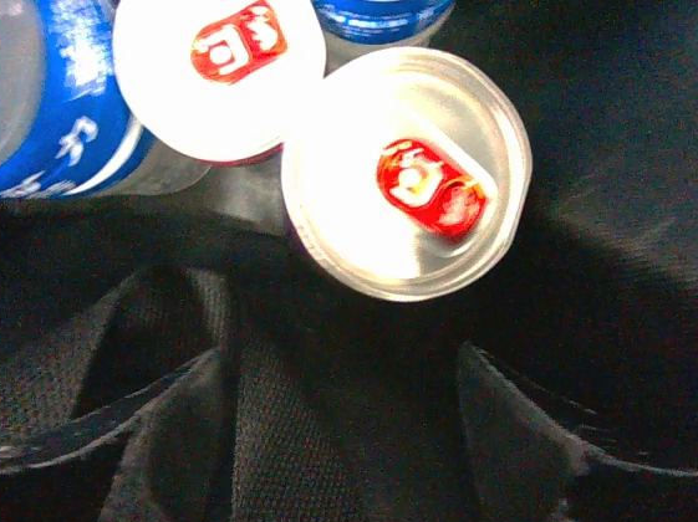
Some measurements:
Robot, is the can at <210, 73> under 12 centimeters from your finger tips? Yes
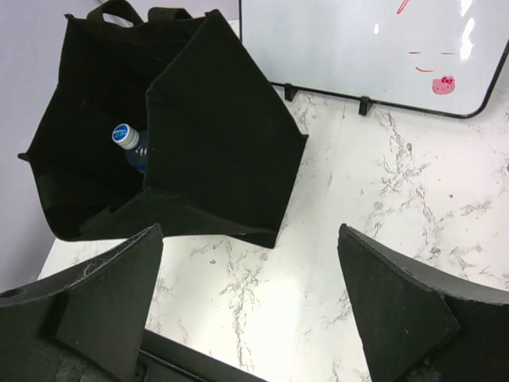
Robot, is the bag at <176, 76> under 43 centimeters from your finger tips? Yes
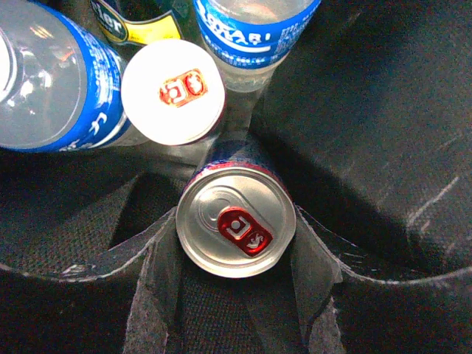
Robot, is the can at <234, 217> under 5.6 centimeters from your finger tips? Yes
